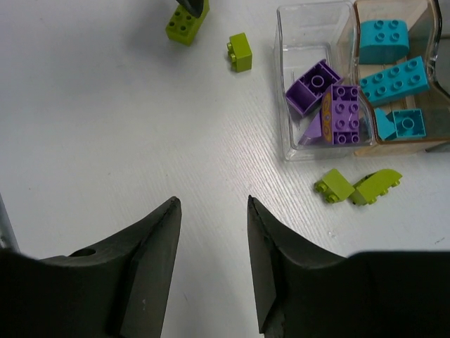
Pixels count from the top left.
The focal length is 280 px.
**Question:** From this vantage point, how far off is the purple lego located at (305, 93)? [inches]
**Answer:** Around 11.8 inches

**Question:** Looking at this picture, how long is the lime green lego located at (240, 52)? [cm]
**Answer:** Around 4.2 centimetres

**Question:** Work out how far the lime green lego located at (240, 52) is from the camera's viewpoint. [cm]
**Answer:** Around 32.3 centimetres

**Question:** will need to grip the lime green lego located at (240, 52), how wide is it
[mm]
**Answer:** Around 27 millimetres

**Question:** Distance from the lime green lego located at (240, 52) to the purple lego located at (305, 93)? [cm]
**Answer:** Around 9.2 centimetres

